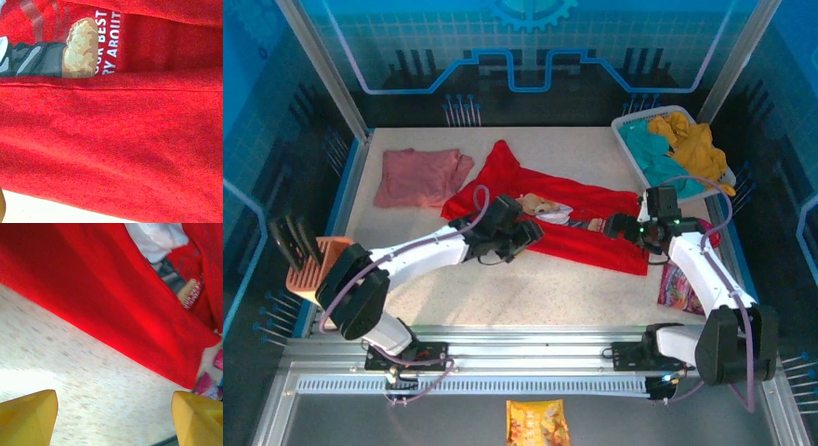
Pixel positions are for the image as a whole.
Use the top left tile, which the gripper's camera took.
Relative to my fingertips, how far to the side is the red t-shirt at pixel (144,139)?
Something like 1.1 cm right.
